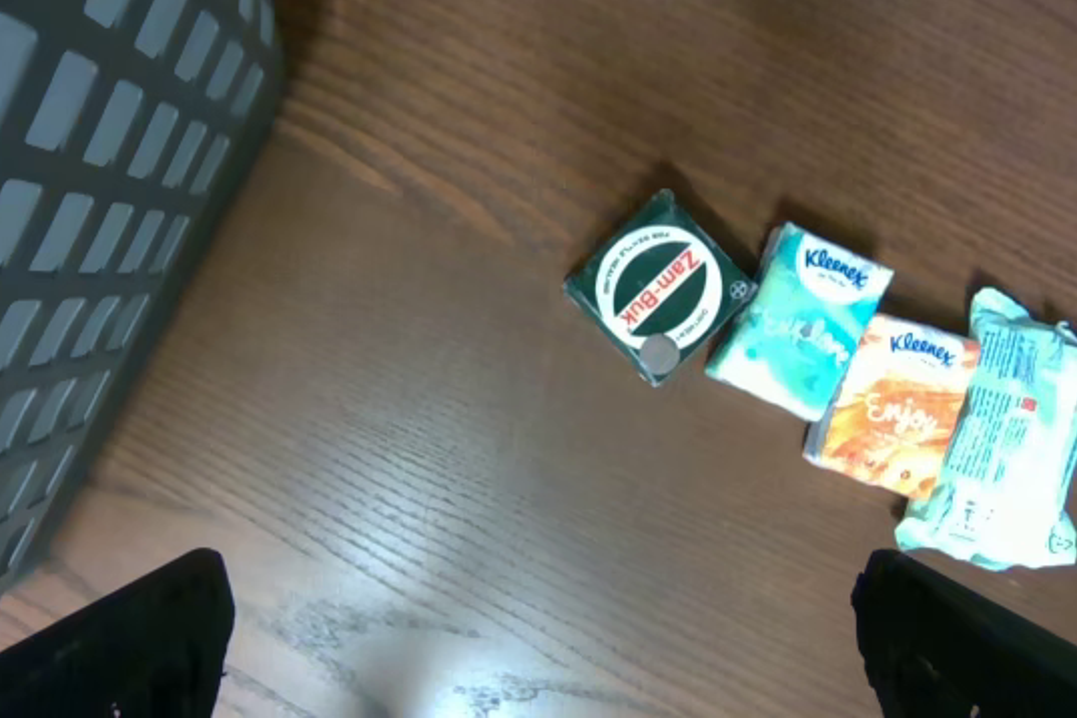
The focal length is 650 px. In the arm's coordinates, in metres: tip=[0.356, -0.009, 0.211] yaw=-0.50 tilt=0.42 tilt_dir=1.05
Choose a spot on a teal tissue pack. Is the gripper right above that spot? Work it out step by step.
Teal tissue pack: pixel (783, 355)
Spot straight below the gripper: (529, 413)
Offset right in the picture ~ 0.109 m
Offset up in the picture ~ 0.030 m
Picture right, in the arm's axes = (cos(yaw), sin(yaw)) = (cos(-0.50), sin(-0.50)) = (0.878, -0.479)
Picture up, in the arm's axes = (-sin(yaw), cos(yaw)) = (0.479, 0.878)
Move = offset right * picture right + offset up * picture up = 0.109 * (0.878, -0.479) + 0.030 * (0.479, 0.878) = (0.110, -0.026) m
Target = tip + move = (0.356, -0.009) + (0.110, -0.026) = (0.466, -0.035) m
Length of the move = sqrt(0.110**2 + (-0.026)**2) = 0.113 m
Lined up (within 0.02 m)? 0.113 >= 0.02, so no
